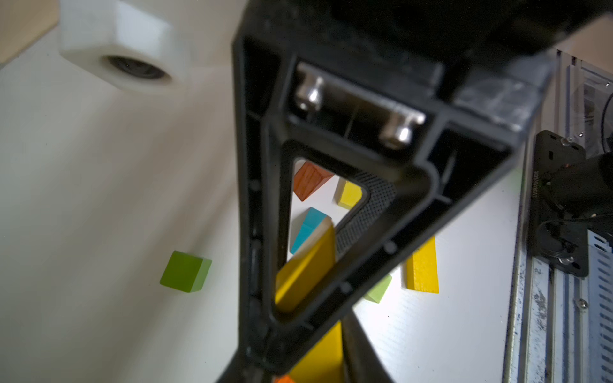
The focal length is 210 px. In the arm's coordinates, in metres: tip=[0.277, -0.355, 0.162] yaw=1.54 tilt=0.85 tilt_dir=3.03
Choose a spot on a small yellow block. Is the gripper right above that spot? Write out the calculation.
Small yellow block: pixel (422, 274)
Where the gripper would land: (306, 311)
Error right in the image ≈ 0.145 m
Error up in the image ≈ 0.018 m
Image right, in the arm's axes = (cos(yaw), sin(yaw)) = (cos(1.54), sin(1.54)) = (0.031, 1.000)
Image up, in the arm's axes = (-sin(yaw), cos(yaw)) = (-1.000, 0.031)
Move = error right × image right + error up × image up = 0.145 × (0.031, 1.000) + 0.018 × (-1.000, 0.031) = (-0.014, 0.146) m
New position = tip + move = (0.277, -0.355) + (-0.014, 0.146) = (0.263, -0.209) m
Distance to move = √((-0.014)² + 0.146²) = 0.147 m
Lined up (within 0.02 m)? 0.147 ≥ 0.02, so no
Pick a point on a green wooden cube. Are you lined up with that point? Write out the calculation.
Green wooden cube: pixel (186, 272)
Where the gripper would land: (306, 311)
Error right in the image ≈ -0.103 m
Error up in the image ≈ 0.021 m
Image right, in the arm's axes = (cos(yaw), sin(yaw)) = (cos(1.54), sin(1.54)) = (0.031, 1.000)
Image up, in the arm's axes = (-sin(yaw), cos(yaw)) = (-1.000, 0.031)
Move = error right × image right + error up × image up = -0.103 × (0.031, 1.000) + 0.021 × (-1.000, 0.031) = (-0.024, -0.102) m
New position = tip + move = (0.277, -0.355) + (-0.024, -0.102) = (0.253, -0.457) m
Distance to move = √((-0.024)² + (-0.102)²) = 0.105 m
Lined up (within 0.02 m)? 0.105 ≥ 0.02, so no
